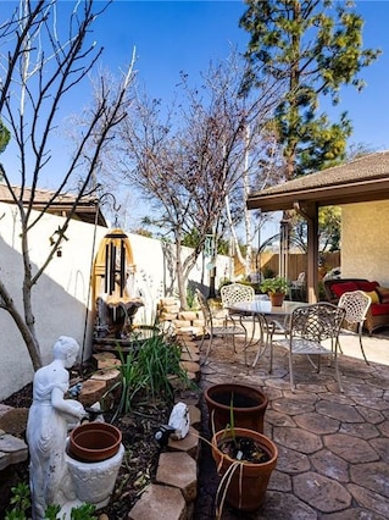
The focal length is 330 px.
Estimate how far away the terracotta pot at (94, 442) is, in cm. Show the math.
Edge pixels: (67, 443), (122, 443)
Actual span ≈ 30.9 cm
Apparent span = 122 − 67 = 55 px
Depth = focal length × actual span / apparent span = 330 × 30.9 / 55 = 185.4 cm
